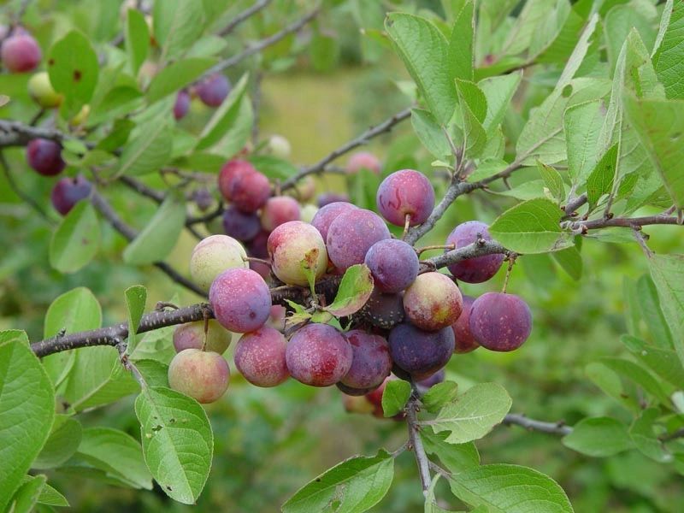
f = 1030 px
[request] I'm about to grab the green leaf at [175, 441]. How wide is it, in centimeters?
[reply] 2.4 centimeters
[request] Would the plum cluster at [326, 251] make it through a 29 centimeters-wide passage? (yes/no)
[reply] Yes
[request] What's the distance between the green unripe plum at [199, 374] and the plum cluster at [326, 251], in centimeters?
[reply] 6.4 centimeters
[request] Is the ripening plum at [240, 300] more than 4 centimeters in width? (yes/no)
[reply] No
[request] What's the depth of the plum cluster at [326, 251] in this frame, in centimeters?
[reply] 37.6 centimeters
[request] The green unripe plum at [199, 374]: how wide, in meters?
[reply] 0.022 meters
